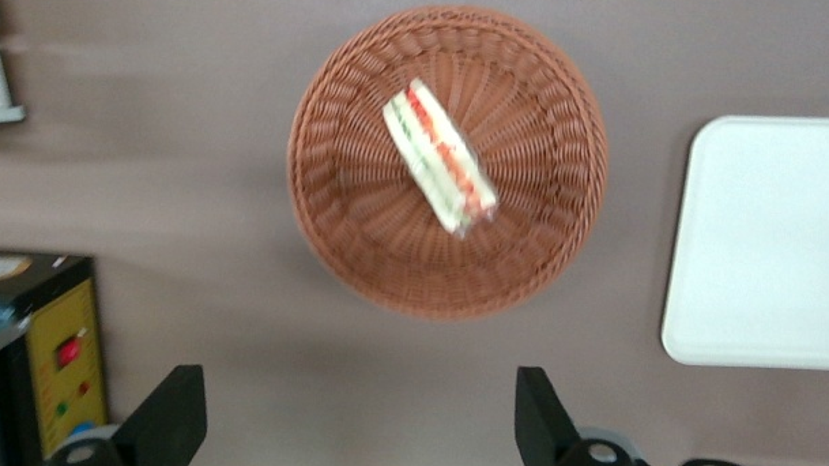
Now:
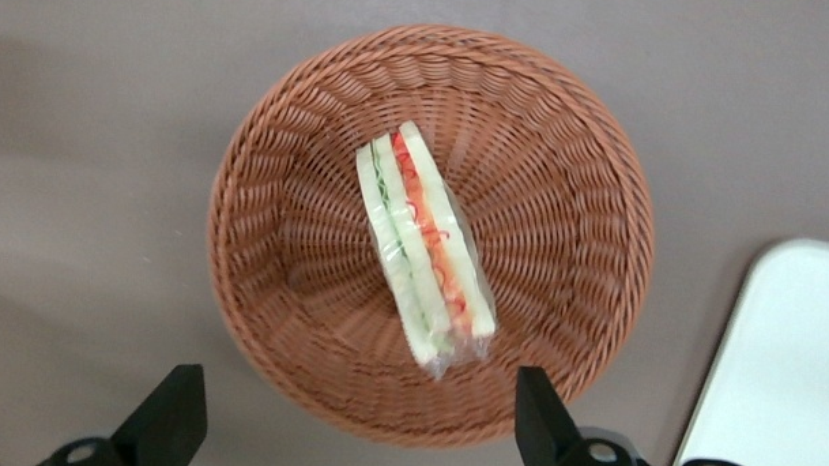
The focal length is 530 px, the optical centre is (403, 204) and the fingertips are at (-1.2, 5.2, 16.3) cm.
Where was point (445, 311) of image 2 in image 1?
[460, 195]
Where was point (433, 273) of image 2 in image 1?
[448, 173]
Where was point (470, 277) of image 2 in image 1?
[473, 171]
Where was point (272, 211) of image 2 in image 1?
[329, 164]
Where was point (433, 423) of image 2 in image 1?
[472, 298]
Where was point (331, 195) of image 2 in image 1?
[369, 144]
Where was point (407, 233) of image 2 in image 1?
[427, 152]
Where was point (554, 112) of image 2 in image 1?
[516, 53]
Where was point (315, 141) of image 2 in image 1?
[351, 106]
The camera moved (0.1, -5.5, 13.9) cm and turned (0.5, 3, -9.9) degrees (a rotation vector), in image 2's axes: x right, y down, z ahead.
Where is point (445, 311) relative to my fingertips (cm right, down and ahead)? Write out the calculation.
Same point in image 1: (460, 195)
Lens distortion: small
Without the rotation = (460, 195) rotated by (-0.5, -3, 9.9) degrees = (432, 207)
Shift in y = 207 - 311 = -104 px
Pixels from centre = 207 - 204 = 3 px
Depth = (focal length * move down - pixels from centre * move ahead) / shift = (530 * (-5.5) - 3 * 13.9) / (-104) = (-2915 - 41.7) / (-104) = -2956.7 / (-104) = 28.4 cm
Right of the camera = (x - centre x) * depth / focal length = (445 - 403) * 28.4 / 530 = 2.3 cm
Down from the camera = (y - centre y) * depth / focal length = (311 - 204) * 28.4 / 530 = 5.7 cm
Offset = (right, down, depth) - fingertips = (2.3, 5.7, 28.4) - (-1.2, 5.2, 16.3) = (3.5, 0.5, 12.1) cm
Between the fingers? no
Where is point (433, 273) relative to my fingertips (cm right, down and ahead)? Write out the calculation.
Same point in image 1: (448, 173)
Lens distortion: small
Without the rotation = (448, 173) rotated by (-0.5, -3, 9.9) degrees = (425, 183)
Shift in y = 183 - 273 = -90 px
Pixels from centre = 183 - 204 = -21 px
Depth = (focal length * move down - pixels from centre * move ahead) / shift = (530 * (-5.5) - (-21) * 13.9) / (-90) = (-2915 - (-291.9)) / (-90) = -2623.1 / (-90) = 29.1 cm
Right of the camera = (x - centre x) * depth / focal length = (433 - 403) * 29.1 / 530 = 1.6 cm
Down from the camera = (y - centre y) * depth / focal length = (273 - 204) * 29.1 / 530 = 3.8 cm
Offset = (right, down, depth) - fingertips = (1.6, 3.8, 29.1) - (-1.2, 5.2, 16.3) = (2.8, -1.4, 12.8) cm
Between the fingers? no
